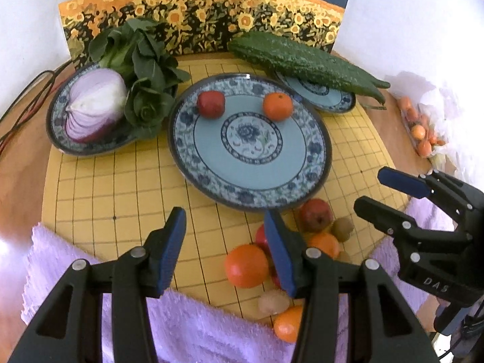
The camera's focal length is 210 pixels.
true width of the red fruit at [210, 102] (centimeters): 3
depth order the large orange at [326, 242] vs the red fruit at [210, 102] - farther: red fruit
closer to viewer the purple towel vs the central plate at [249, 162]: purple towel
